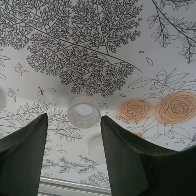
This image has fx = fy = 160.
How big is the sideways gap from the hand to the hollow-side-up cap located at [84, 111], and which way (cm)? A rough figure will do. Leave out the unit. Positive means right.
+1
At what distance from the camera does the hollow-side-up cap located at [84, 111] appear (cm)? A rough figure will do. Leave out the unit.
15
